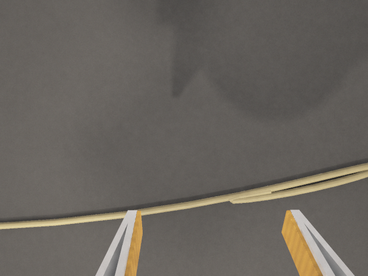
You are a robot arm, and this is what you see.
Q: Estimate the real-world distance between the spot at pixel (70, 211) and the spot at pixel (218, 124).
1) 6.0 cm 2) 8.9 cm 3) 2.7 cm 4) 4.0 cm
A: 2
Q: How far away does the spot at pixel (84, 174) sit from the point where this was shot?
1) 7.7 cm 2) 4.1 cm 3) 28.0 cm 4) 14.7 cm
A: 4
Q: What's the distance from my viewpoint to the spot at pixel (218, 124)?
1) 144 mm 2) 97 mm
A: 1
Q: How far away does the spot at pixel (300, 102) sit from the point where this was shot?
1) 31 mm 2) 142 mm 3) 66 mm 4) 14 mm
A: 2
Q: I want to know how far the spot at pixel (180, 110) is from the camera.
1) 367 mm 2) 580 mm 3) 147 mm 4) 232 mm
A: 3
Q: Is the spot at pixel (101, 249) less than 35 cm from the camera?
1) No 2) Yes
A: 2
